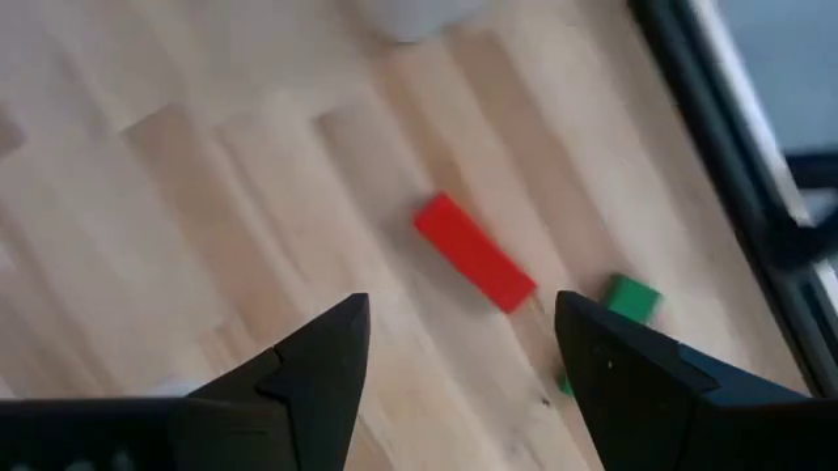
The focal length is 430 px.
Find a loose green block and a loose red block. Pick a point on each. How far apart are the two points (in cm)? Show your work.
Loose green block: at (631, 297), depth ≈ 24.8 cm
Loose red block: at (473, 253), depth ≈ 23.2 cm
Gap in the image plane ≈ 9.8 cm
Depth gap = 24.8 - 23.2 = 1.6 cm
Distance = sqrt(gap in the image plane^2 + depth gap^2) = sqrt(9.8^2 + 1.6^2) = 9.9 cm
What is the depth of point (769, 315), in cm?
27.2
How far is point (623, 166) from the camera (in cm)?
25.6
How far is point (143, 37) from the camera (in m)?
0.230
